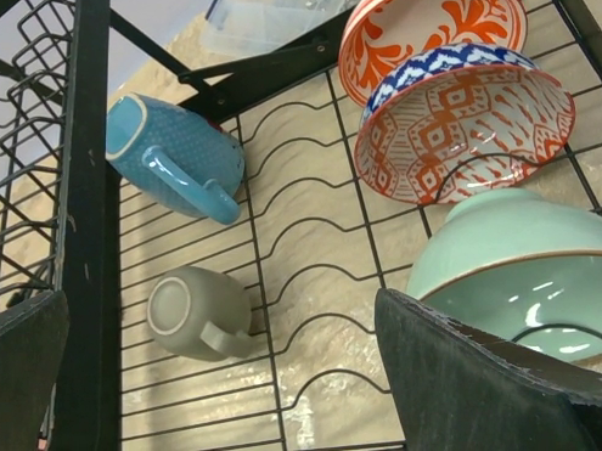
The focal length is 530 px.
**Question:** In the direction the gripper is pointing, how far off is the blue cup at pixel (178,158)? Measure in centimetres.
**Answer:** 20.9 cm from the fingertips.

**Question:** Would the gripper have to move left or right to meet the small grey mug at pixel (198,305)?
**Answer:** Confirmed: left.

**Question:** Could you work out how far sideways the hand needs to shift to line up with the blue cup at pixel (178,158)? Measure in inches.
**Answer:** For the blue cup at pixel (178,158): 1.1 in left.

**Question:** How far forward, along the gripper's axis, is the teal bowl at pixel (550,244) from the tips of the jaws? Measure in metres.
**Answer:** Approximately 0.048 m.

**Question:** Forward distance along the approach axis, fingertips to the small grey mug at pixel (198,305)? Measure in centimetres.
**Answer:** 11.6 cm in the pointing direction.

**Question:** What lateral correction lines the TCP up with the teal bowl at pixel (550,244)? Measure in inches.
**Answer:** Around 5.3 in right.

